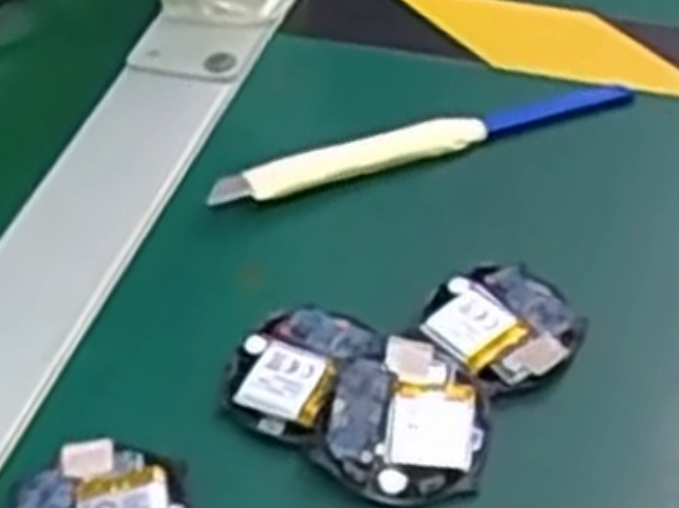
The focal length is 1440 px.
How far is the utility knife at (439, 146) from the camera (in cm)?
45.3
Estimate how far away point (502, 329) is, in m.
0.391
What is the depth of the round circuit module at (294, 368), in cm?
38.4
